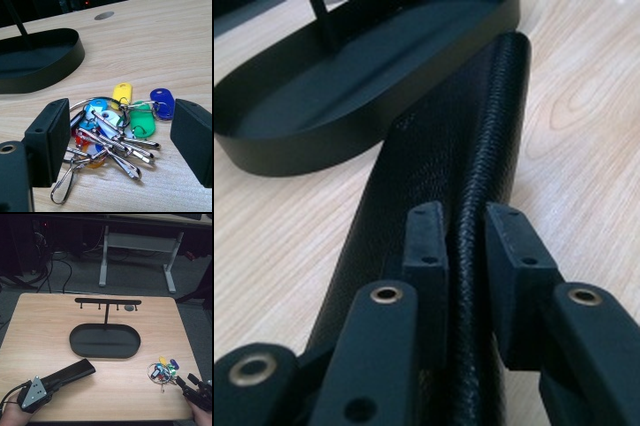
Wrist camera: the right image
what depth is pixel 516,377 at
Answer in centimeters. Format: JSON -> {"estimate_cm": 13.4}
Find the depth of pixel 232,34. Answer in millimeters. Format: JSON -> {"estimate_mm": 482}
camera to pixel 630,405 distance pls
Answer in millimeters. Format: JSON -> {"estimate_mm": 47}
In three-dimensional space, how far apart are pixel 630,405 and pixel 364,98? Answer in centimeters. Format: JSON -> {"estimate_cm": 28.7}
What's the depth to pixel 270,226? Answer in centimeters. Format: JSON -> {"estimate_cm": 22.2}
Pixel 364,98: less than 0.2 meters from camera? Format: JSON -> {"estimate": false}
